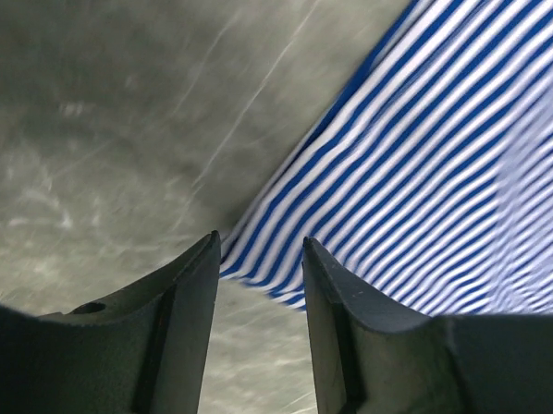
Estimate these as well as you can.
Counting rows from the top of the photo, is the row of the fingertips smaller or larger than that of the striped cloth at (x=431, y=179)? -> larger
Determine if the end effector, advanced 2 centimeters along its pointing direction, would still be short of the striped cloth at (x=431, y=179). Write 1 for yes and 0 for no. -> 1
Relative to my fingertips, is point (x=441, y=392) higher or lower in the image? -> lower
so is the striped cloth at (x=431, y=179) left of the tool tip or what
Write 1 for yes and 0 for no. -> 0
